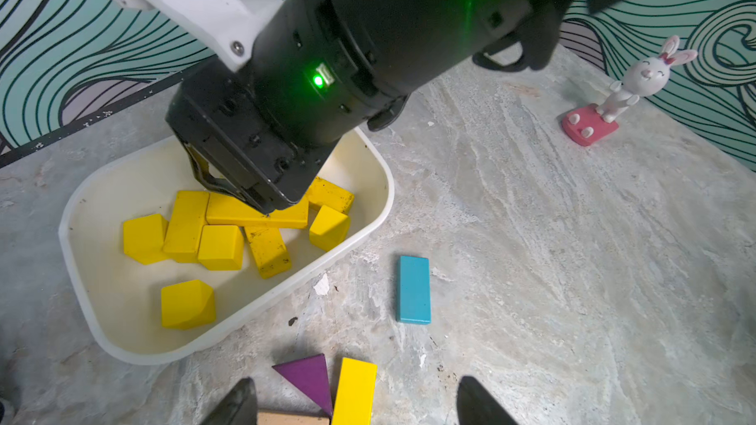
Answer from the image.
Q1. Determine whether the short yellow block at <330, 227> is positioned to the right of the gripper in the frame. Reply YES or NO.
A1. NO

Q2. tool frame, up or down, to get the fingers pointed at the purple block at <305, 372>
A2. down

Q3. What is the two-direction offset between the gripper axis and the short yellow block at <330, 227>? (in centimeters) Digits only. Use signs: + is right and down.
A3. (-2.5, 3.0)

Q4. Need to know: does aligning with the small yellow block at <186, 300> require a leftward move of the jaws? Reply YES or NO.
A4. YES

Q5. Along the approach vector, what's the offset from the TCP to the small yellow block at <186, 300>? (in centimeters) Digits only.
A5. 11.4

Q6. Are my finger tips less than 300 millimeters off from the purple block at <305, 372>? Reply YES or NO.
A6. YES

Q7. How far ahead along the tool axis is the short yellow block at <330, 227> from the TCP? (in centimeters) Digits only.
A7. 17.2

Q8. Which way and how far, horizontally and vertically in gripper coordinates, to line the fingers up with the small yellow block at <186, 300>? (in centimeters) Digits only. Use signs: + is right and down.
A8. (-13.7, 6.1)

